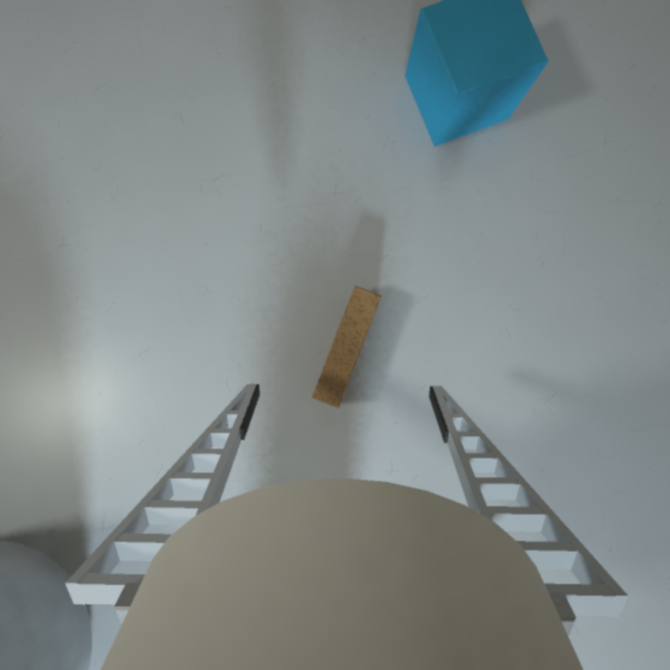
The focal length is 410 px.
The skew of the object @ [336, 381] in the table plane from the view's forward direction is 24°.
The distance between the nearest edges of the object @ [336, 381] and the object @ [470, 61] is 10 cm.
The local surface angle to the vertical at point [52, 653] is 9°.
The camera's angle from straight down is 4°.
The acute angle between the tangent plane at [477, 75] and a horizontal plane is 0°.
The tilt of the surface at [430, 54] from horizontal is 90°.
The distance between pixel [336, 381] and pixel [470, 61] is 16 cm.
